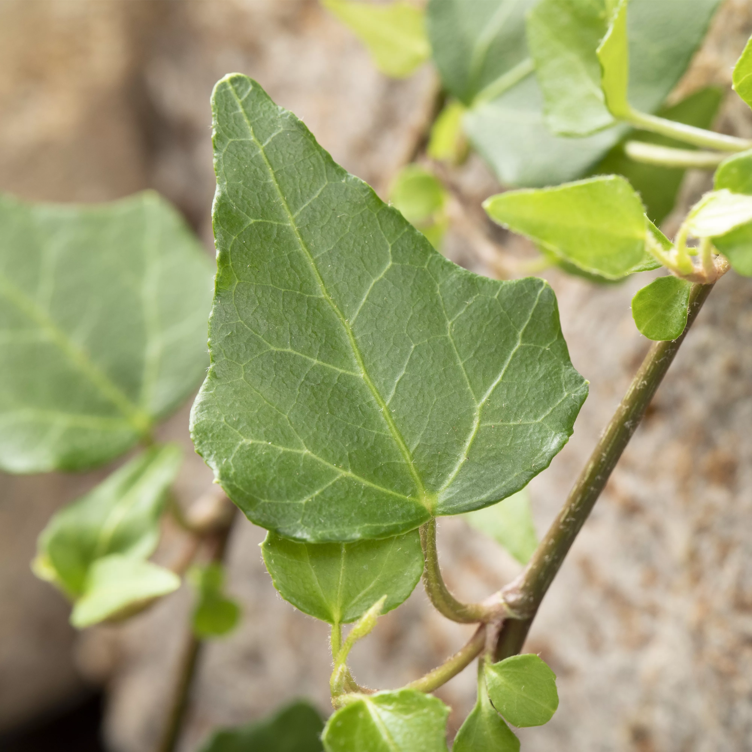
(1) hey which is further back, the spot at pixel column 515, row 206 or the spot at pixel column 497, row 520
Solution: the spot at pixel column 497, row 520
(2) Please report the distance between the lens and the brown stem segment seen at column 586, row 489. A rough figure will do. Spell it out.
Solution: eleven centimetres
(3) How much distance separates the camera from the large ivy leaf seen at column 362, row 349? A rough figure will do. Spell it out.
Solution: eleven centimetres
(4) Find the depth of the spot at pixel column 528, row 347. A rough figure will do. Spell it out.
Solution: eleven centimetres
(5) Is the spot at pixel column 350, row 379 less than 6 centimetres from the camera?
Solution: no
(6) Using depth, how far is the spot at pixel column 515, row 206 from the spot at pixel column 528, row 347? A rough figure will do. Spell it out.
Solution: two centimetres
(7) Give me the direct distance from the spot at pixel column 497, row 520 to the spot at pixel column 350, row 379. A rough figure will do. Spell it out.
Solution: four centimetres
